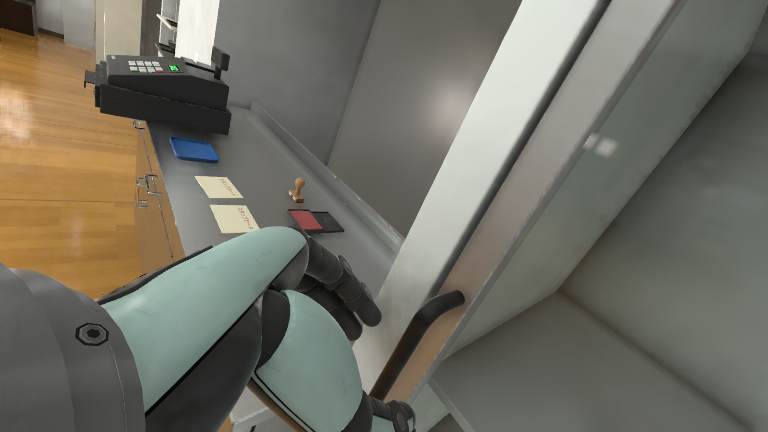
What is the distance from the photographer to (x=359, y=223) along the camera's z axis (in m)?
0.992

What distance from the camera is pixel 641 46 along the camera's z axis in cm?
11.4

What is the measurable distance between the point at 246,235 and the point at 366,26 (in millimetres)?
2205

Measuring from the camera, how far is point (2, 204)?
1542mm

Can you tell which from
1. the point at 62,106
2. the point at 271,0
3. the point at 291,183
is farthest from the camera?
the point at 62,106

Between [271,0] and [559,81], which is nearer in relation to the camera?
[559,81]

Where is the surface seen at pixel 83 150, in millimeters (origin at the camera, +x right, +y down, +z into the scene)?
(-2324, -507, 2242)

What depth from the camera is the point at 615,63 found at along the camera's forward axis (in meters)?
0.120

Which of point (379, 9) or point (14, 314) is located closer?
point (14, 314)

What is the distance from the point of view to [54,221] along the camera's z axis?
1.574 meters

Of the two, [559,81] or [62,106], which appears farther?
[62,106]

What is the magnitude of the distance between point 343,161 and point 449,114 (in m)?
0.931

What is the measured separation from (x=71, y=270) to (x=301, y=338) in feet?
6.422

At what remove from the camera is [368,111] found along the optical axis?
196.9 centimetres

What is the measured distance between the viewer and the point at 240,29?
1.526 m

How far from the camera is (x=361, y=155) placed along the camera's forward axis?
6.634 ft

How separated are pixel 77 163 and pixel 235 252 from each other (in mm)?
2956

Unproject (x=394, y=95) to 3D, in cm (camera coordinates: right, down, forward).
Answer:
(6.5, -74.6, 179.5)

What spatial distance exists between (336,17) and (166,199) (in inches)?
62.91

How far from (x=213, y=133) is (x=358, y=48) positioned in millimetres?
1222

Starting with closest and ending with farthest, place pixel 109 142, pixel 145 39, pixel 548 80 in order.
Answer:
pixel 548 80 → pixel 109 142 → pixel 145 39

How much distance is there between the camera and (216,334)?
0.201 feet

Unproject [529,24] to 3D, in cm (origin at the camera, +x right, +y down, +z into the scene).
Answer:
(7.0, -9.2, 13.9)
